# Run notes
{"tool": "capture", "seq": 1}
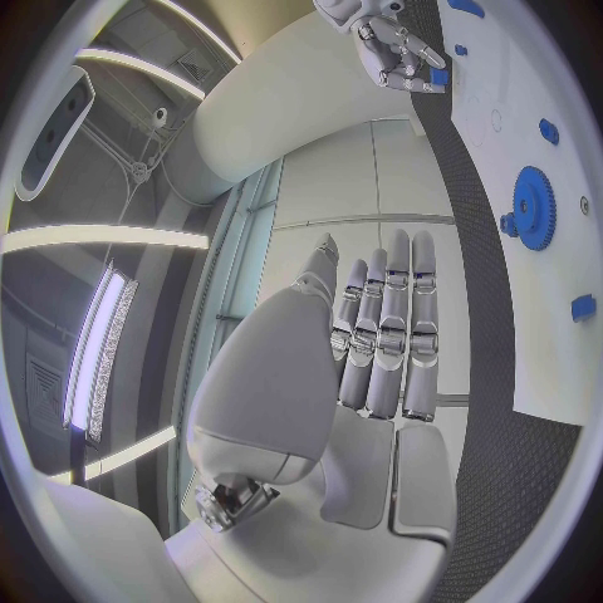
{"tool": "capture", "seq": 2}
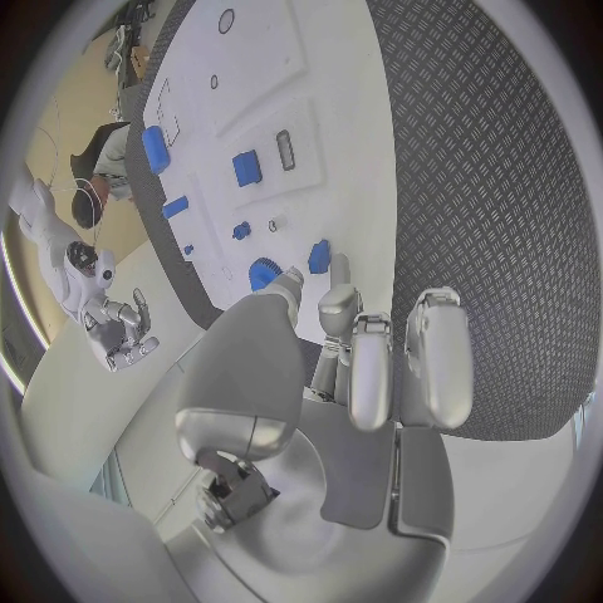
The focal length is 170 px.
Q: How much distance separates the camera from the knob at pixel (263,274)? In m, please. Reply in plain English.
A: Looks like 0.19 m.
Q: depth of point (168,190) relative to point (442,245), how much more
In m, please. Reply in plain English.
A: 0.13 m farther.
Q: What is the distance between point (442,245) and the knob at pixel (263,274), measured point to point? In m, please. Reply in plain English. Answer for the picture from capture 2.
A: It's about 0.18 m.
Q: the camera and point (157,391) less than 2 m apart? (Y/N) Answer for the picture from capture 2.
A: Y
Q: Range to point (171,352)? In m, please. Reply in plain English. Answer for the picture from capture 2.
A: That's 1.22 m.
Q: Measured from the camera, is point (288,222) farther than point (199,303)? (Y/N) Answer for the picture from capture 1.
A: N
